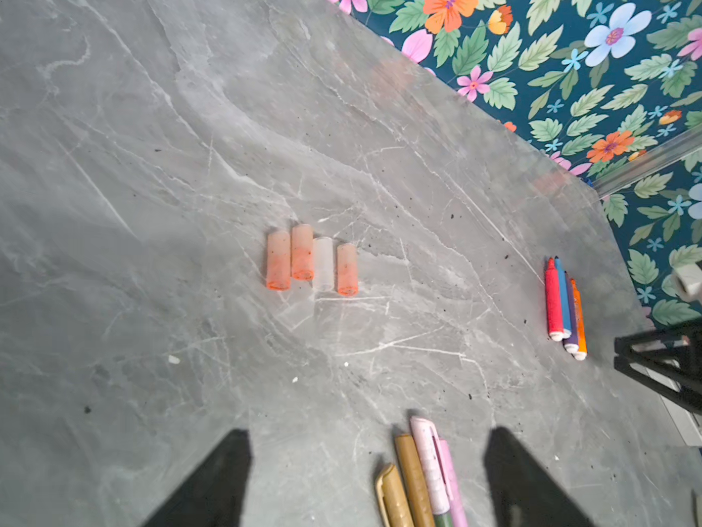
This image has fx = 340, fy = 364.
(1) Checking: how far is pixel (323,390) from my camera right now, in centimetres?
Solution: 22.8
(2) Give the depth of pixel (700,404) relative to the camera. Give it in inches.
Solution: 13.0
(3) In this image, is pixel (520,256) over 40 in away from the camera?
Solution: No
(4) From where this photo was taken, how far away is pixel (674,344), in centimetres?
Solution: 35.1
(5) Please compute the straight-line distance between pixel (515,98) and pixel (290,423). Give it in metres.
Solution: 0.609
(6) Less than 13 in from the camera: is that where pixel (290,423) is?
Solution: Yes
